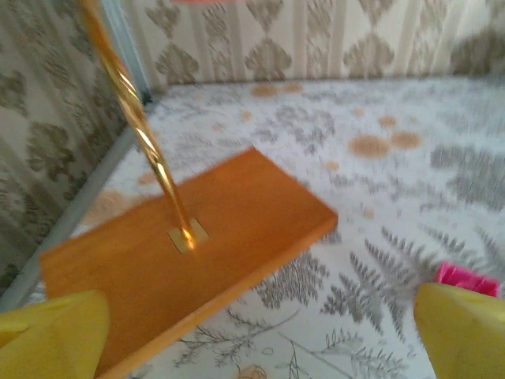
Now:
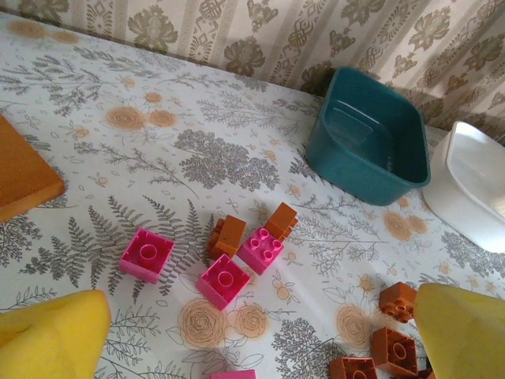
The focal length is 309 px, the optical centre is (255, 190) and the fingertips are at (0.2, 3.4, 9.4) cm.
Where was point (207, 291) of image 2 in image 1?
out of view
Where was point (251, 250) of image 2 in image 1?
out of view
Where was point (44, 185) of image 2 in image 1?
[324, 218]
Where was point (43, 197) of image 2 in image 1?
[324, 231]
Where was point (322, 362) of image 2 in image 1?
out of view
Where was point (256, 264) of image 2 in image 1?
out of view
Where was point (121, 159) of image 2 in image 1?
[379, 187]
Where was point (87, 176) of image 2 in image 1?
[352, 208]
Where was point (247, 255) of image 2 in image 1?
out of view
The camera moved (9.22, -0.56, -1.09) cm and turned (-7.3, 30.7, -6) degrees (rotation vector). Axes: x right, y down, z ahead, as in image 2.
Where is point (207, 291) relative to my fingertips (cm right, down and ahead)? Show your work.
Same point in image 1: out of view, so can't triangulate
Depth ~ 24.6 cm
Right of the camera = (x - centre x) * depth / focal length = (207 - 255) * 24.6 / 309 = -3.8 cm
Down from the camera = (y - centre y) * depth / focal length = (291 - 190) * 24.6 / 309 = 8.0 cm
From the fingertips = (right, down, depth) - fingertips = (-3.8, 8.0, 24.6) - (0.2, 3.4, 9.4) = (-4.0, 4.6, 15.2) cm
Would the fingertips close on that exact spot? no
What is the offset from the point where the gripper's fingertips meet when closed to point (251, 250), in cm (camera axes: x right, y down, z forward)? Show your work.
Same point in image 1: out of view, so can't triangulate
Depth ~ 28.0 cm
Right of the camera = (x - centre x) * depth / focal length = (251 - 255) * 28.0 / 309 = -0.4 cm
Down from the camera = (y - centre y) * depth / focal length = (250 - 190) * 28.0 / 309 = 5.4 cm
From the fingertips = (right, down, depth) - fingertips = (-0.4, 5.4, 28.0) - (0.2, 3.4, 9.4) = (-0.6, 2.0, 18.6) cm
Would the fingertips close on that exact spot? no
